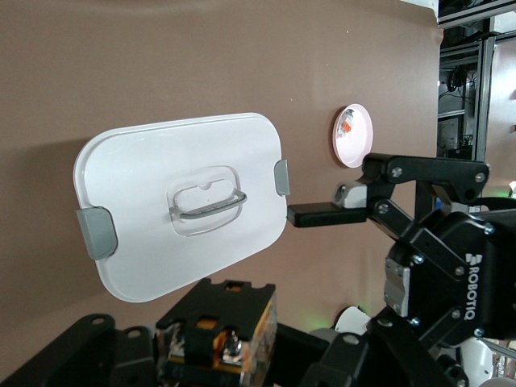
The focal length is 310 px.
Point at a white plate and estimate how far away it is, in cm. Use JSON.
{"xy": [353, 125], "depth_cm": 91.2}
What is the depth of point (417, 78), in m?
1.150
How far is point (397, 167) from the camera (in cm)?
18.4
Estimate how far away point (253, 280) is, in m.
0.755
